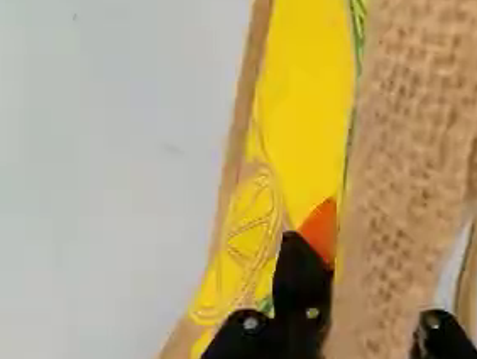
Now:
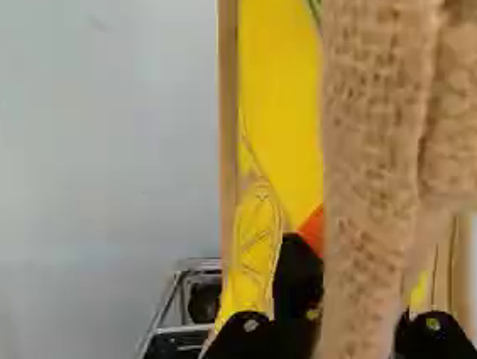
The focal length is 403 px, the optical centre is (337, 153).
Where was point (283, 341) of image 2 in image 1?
on the gripper
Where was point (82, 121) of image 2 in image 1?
[168, 256]
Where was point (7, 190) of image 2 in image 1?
[102, 338]
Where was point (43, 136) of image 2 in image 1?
[131, 276]
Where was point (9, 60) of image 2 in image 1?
[91, 198]
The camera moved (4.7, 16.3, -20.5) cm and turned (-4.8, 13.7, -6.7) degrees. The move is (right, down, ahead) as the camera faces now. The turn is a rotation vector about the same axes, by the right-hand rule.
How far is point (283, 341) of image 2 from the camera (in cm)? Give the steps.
Same point in image 1: it moves with the camera, so can't triangulate
Depth ≈ 12.2 cm
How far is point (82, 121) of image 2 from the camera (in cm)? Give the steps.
Same point in image 1: (168, 256)
Lens distortion: small
Without the rotation = (168, 256) rotated by (4.8, -13.7, 6.7) degrees = (33, 204)
Disparity in y = 204 - 121 = 83 px
Pixels from centre = 204 - 153 = 51 px
Depth = (focal length · move down - pixels from centre · move ahead) / disparity = (403 · 16.3 - 51 · (-20.5)) / 83 = (6568.9 - (-1045.5)) / 83 = 7614.4 / 83 = 91.7 cm
